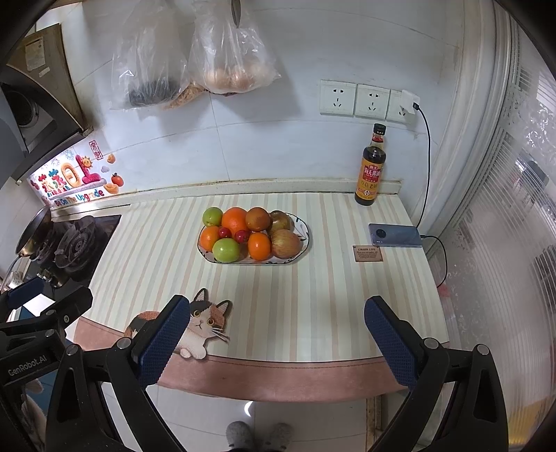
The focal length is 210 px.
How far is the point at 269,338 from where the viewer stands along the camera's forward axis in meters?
0.384

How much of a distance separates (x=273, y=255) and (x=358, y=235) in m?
0.230

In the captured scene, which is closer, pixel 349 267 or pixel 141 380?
pixel 141 380

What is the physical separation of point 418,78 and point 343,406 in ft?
4.414

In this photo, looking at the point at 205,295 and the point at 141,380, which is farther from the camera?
the point at 205,295

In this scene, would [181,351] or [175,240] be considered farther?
[175,240]

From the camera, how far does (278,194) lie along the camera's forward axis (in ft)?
2.103

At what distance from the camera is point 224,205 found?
24.78 inches

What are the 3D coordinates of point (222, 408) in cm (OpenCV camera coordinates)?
(-28.0, 89.4, 83.2)

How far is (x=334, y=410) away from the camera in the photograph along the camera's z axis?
0.799 metres

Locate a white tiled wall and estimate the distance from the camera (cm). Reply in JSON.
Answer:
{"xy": [278, 146], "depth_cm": 53.6}

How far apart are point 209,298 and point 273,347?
174 mm

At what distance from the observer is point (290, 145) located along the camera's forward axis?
533 mm

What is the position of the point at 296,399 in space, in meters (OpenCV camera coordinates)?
(0.037, 0.292, 0.305)

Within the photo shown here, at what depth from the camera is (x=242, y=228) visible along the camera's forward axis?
0.481 metres

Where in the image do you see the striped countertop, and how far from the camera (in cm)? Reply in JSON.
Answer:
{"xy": [313, 296], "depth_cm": 43.6}

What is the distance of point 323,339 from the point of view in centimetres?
37.6

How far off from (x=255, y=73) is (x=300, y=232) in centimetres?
37.1

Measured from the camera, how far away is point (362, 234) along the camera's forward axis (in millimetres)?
528
